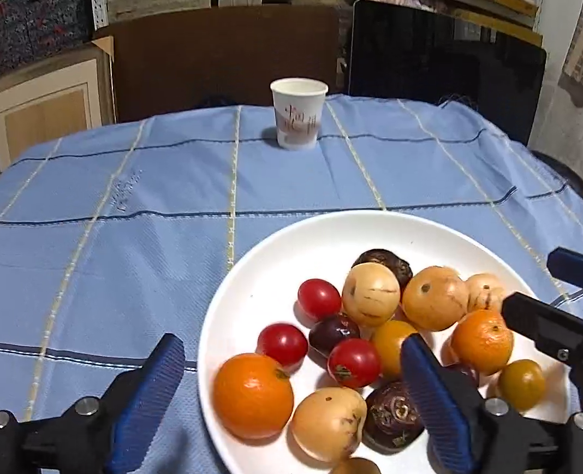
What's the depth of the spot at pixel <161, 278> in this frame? About 0.262 meters
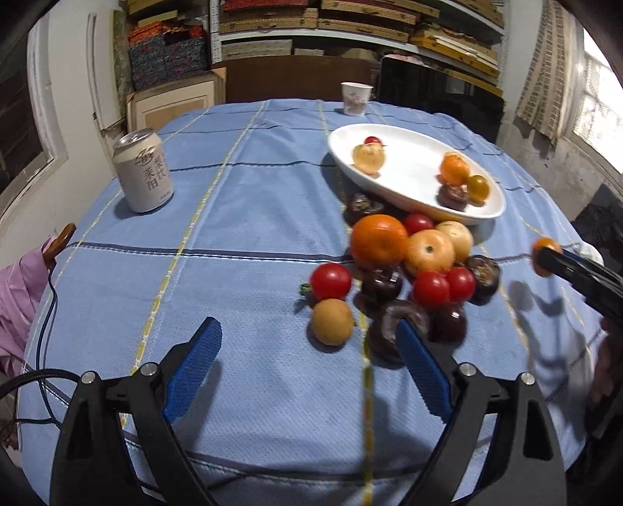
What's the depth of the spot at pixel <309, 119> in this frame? About 0.464 meters
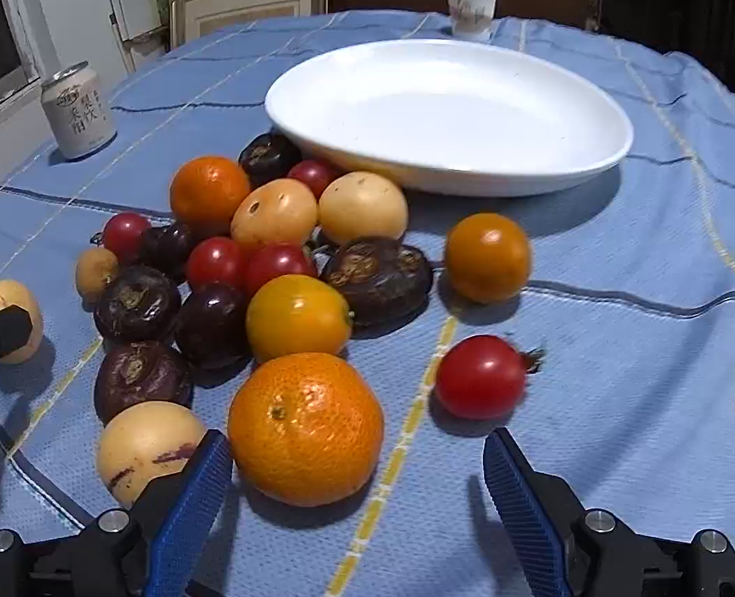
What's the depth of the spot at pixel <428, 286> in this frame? About 0.172 meters
